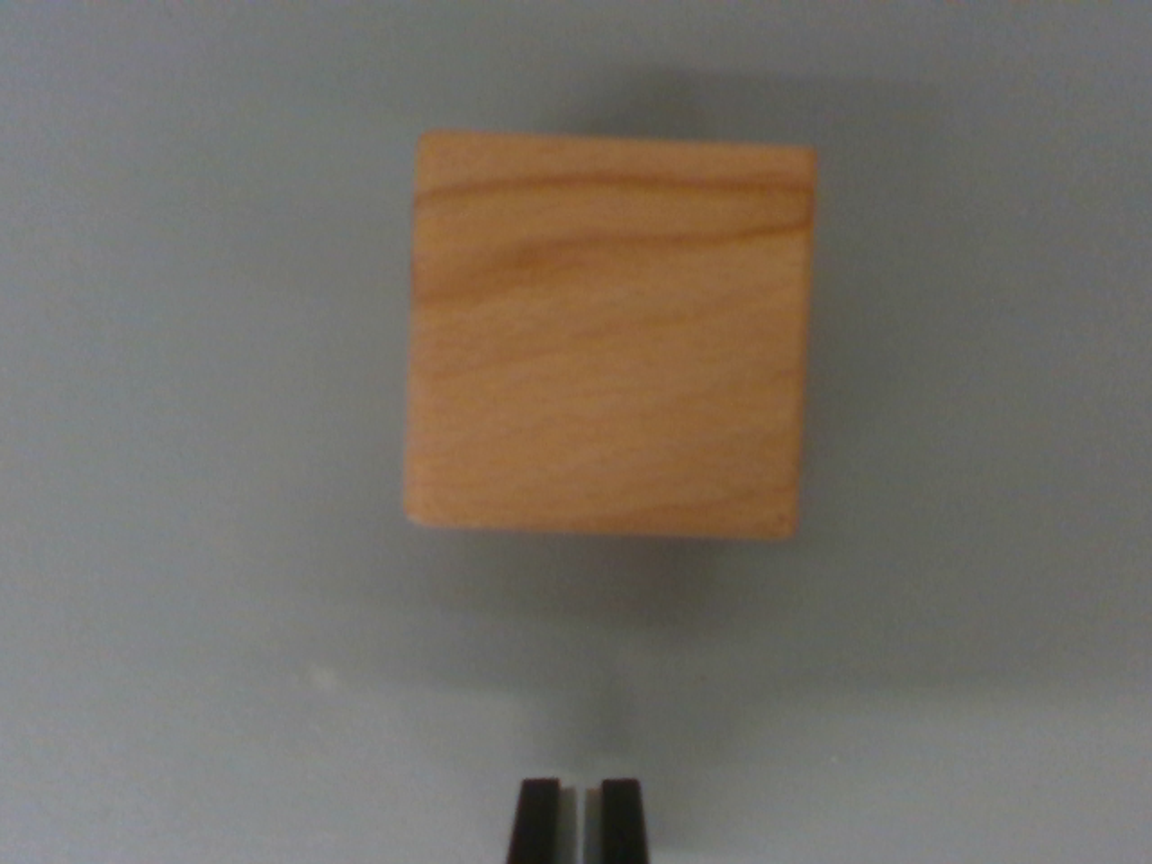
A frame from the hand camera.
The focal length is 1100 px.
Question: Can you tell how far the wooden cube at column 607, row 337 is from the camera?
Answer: 121mm

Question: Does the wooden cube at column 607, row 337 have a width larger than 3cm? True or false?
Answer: true

